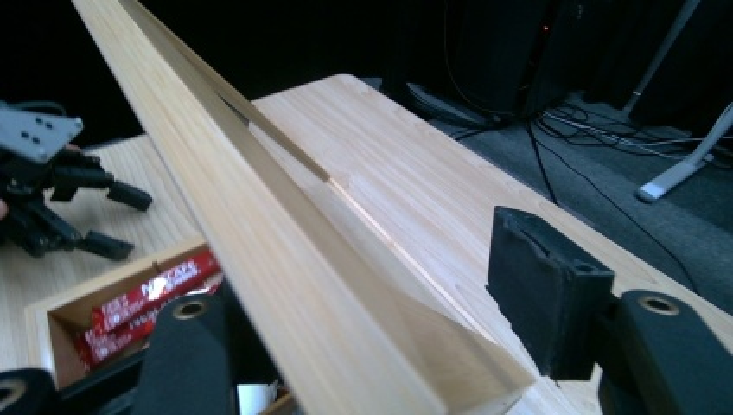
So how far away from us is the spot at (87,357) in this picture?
0.26 metres
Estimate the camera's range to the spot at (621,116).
1.84 metres
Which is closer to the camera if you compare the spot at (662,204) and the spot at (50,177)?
the spot at (50,177)
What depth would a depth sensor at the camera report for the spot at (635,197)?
1.45 metres
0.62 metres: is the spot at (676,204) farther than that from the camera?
yes
